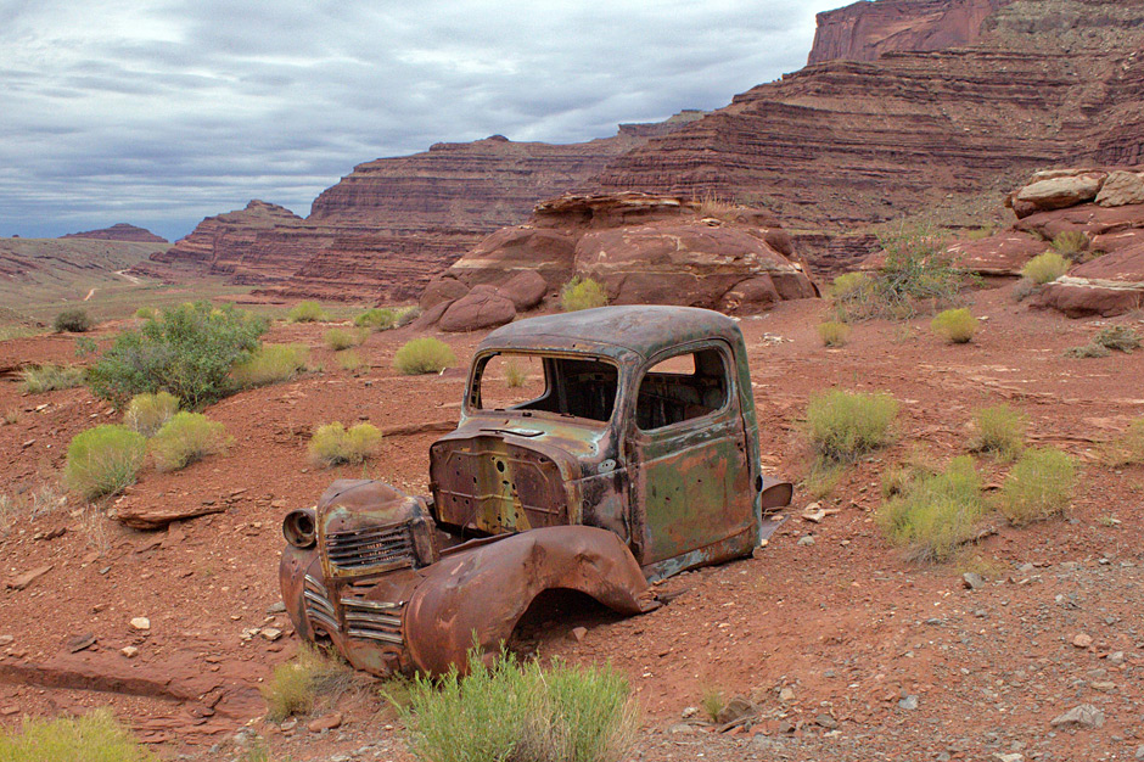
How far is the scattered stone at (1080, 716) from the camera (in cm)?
327.5
